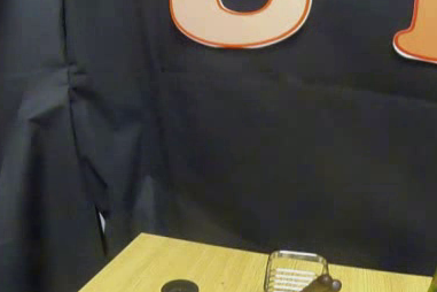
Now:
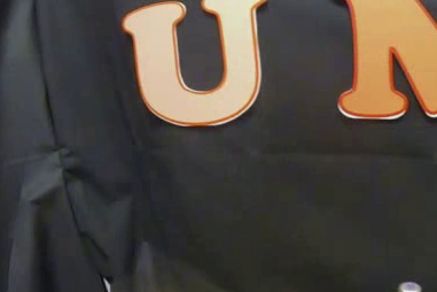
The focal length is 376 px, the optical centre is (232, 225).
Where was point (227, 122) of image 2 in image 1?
[267, 46]
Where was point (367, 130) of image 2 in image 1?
[418, 74]
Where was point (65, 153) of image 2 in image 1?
[74, 71]
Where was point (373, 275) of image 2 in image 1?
[404, 230]
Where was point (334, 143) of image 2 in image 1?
[380, 83]
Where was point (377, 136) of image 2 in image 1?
[428, 82]
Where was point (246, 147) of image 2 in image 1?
[283, 74]
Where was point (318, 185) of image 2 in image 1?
[358, 125]
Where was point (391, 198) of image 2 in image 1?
[435, 148]
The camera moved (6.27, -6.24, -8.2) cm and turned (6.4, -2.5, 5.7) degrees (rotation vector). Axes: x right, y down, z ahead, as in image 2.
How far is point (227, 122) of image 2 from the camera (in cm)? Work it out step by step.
Match in image 1: (267, 46)
Lens distortion: too large to triangulate
Depth by eye ≈ 70.4 cm
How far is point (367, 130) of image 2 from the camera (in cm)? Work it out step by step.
Match in image 1: (418, 74)
Lens distortion: too large to triangulate
Depth by eye ≈ 60.6 cm
